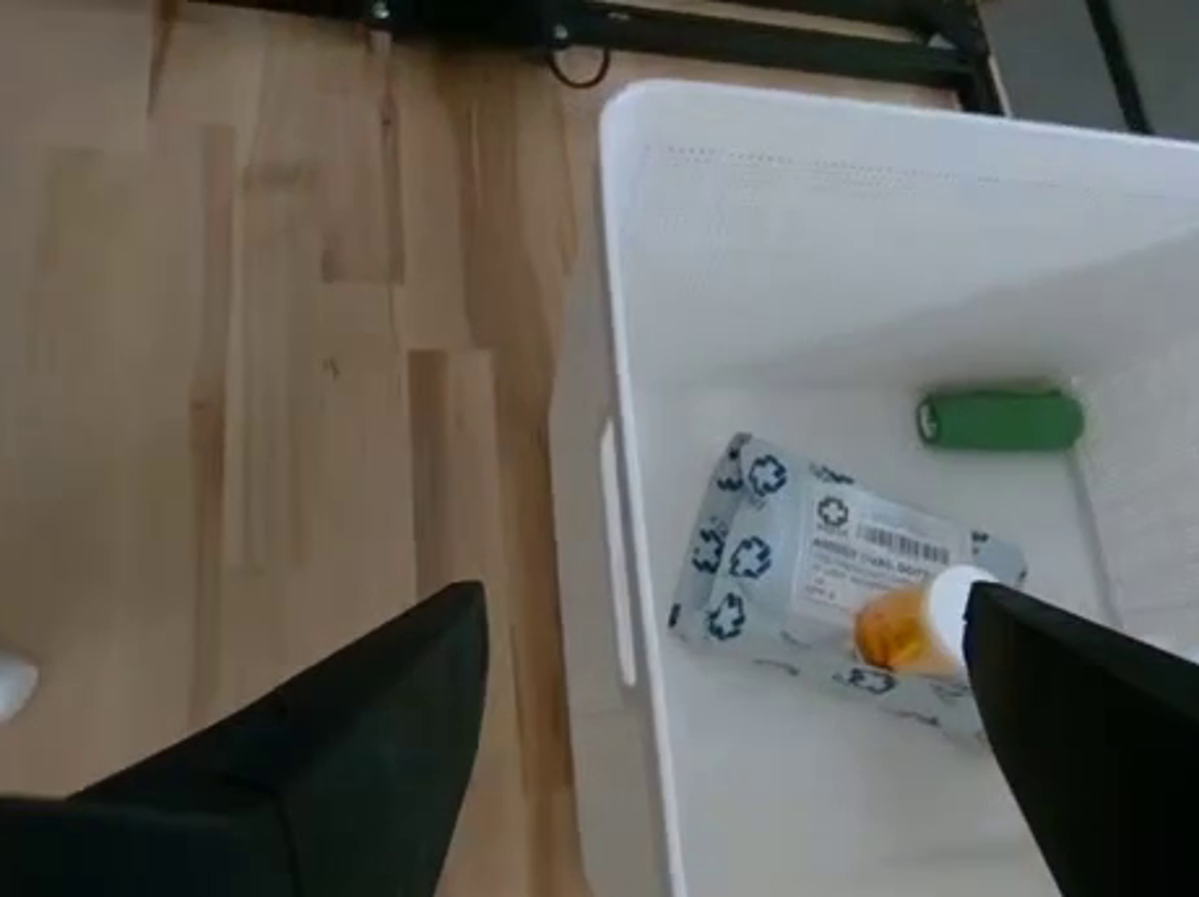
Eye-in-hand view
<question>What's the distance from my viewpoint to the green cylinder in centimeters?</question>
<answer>51.3</answer>
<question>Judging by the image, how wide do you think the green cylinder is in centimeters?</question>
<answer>4.2</answer>
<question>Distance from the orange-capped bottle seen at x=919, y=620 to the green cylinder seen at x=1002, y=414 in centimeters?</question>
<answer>20.5</answer>
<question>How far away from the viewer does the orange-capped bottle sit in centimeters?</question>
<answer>36.1</answer>
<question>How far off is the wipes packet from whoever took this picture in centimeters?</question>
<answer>42.1</answer>
